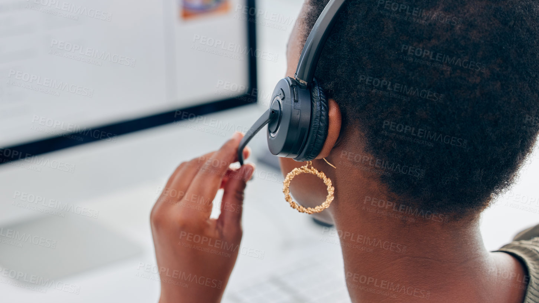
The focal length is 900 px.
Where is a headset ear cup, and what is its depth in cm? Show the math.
Pixel: (316, 124)
Opposite edges: (309, 160), (317, 81)
Apparent span = sqrt((317 - 309)**2 + (160 - 81)**2) = 79 px
Physical span ~ 5.9 cm
Distance = focal length * physical span / apparent span = 900 * 5.9 / 79 = 67.2 cm
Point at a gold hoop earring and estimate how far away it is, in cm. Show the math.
Pixel: (312, 172)
Opposite edges: (289, 172), (330, 204)
Apparent span = sqrt((330 - 289)**2 + (204 - 172)**2) = 52 px
Physical span ~ 4.2 cm
Distance = focal length * physical span / apparent span = 900 * 4.2 / 52 = 72.7 cm
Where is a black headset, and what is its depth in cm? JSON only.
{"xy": [305, 91], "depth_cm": 67.1}
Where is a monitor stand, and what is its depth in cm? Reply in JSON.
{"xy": [56, 246], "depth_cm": 105.0}
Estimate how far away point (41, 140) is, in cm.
98.3
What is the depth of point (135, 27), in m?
1.024
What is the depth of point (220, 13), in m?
1.089
